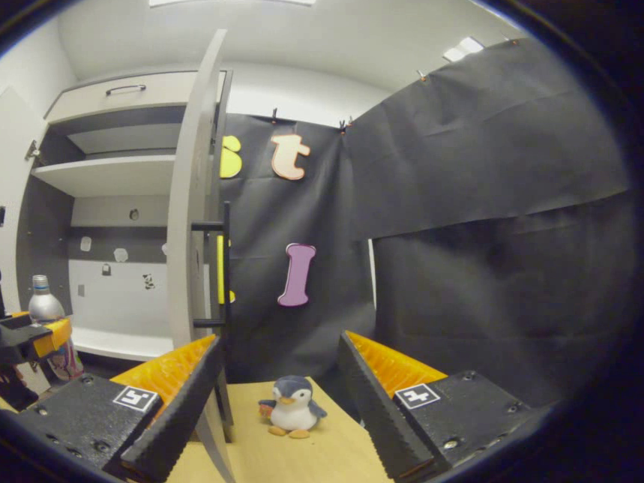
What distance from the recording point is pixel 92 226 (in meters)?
0.452

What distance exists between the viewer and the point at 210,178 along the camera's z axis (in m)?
0.365

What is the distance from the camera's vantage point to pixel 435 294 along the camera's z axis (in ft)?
2.333

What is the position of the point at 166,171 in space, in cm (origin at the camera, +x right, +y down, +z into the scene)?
(-31.5, -17.0, 40.2)

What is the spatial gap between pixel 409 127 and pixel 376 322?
2.958ft

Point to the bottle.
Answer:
(43, 303)

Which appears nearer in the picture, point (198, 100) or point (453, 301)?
point (198, 100)

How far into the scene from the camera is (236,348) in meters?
0.823

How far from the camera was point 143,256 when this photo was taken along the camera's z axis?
524 mm

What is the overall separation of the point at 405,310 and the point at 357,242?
0.412m

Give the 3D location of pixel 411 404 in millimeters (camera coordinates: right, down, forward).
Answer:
(37, 67, 65)

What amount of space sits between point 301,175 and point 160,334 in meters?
0.884

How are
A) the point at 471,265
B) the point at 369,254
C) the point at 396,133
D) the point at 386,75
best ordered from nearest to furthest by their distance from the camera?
the point at 471,265 → the point at 396,133 → the point at 369,254 → the point at 386,75

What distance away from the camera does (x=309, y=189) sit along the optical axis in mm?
1027

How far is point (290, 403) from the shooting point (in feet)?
1.469

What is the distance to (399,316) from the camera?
0.829 meters

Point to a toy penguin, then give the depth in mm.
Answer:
(292, 408), 450 mm

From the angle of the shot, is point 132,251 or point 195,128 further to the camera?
point 132,251

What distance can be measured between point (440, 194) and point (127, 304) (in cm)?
101.6
